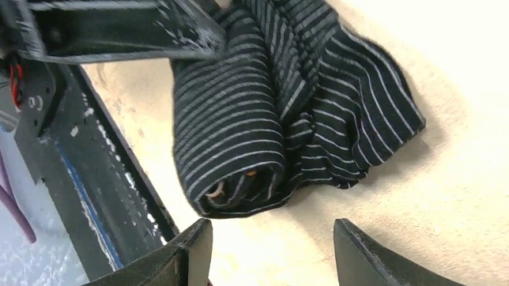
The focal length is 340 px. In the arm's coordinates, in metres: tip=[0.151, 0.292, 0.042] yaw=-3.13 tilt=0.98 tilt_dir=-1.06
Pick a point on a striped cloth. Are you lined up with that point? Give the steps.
Striped cloth: pixel (296, 113)
Where the gripper would land if lowered straight down: (310, 216)
Error right in the image ≈ 0.006 m (as if seen from straight overhead; perspective puts the point's pixel left of the landing spot)
Error up in the image ≈ 0.049 m
Image right, in the arm's axes = (cos(yaw), sin(yaw)) = (cos(-3.13), sin(-3.13)) = (-1.000, -0.012)
Image up, in the arm's axes = (-sin(yaw), cos(yaw)) = (0.012, -1.000)
Move = error right × image right + error up × image up = 0.006 × (-1.000, -0.012) + 0.049 × (0.012, -1.000) = (-0.005, -0.049) m
Target = tip + move = (0.151, 0.292) + (-0.005, -0.049) = (0.146, 0.243) m
Distance to move = √((-0.005)² + (-0.049)²) = 0.049 m
Lined up (within 0.02 m)? 0.049 ≥ 0.02, so no
